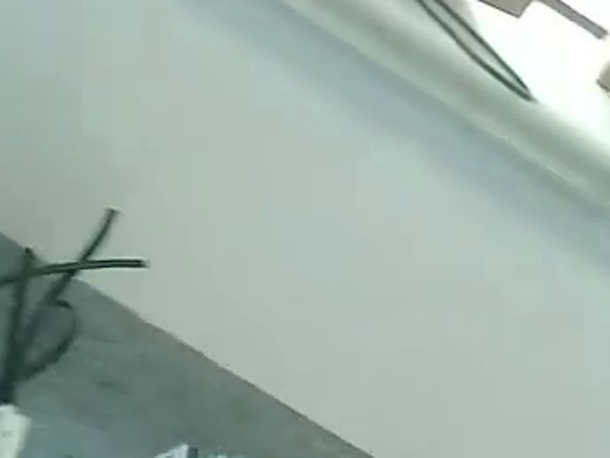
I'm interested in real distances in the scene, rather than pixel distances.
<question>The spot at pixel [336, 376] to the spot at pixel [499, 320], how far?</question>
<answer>About 4.3 in.</answer>
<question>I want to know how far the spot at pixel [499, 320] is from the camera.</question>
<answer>About 17.9 in from the camera.</answer>
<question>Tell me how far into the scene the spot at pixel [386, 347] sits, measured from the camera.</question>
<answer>19.0 in.</answer>
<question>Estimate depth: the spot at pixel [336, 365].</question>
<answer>Approximately 19.6 in.</answer>
